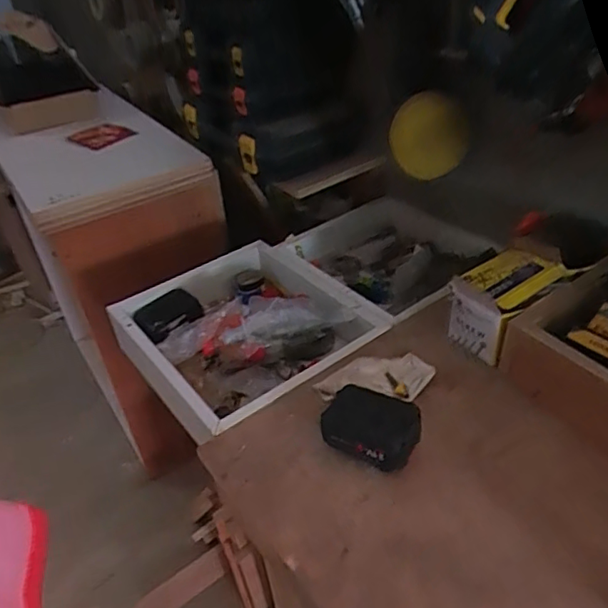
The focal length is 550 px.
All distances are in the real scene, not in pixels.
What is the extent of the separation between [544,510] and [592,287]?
0.35m

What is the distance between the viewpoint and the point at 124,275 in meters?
1.23

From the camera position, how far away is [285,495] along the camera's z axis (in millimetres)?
662

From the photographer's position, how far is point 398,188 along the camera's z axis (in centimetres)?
124.9

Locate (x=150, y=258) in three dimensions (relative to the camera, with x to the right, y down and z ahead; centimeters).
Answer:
(-34.3, -10.1, 123.4)

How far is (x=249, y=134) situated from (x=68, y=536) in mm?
1193

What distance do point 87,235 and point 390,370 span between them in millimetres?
705

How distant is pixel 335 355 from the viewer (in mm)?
874

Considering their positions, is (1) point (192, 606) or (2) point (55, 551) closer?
(1) point (192, 606)

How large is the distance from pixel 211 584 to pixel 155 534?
0.731 ft

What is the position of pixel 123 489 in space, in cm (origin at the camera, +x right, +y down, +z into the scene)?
(-52.1, 53.7, 159.8)

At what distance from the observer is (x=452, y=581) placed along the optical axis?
573 millimetres

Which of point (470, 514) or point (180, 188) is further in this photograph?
point (180, 188)

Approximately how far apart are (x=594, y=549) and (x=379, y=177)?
0.86 metres

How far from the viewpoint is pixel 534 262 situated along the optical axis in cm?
82.8

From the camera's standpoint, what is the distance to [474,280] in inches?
32.49

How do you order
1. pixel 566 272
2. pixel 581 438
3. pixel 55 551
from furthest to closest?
pixel 55 551 > pixel 566 272 > pixel 581 438

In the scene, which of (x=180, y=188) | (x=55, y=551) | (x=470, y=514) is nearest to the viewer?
(x=470, y=514)

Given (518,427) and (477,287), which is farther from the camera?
(477,287)

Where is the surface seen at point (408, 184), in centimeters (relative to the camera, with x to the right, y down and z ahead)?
(23.4, -26.8, 123.8)

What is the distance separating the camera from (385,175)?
124.1cm

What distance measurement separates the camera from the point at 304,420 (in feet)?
2.46

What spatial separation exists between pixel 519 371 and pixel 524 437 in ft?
0.34
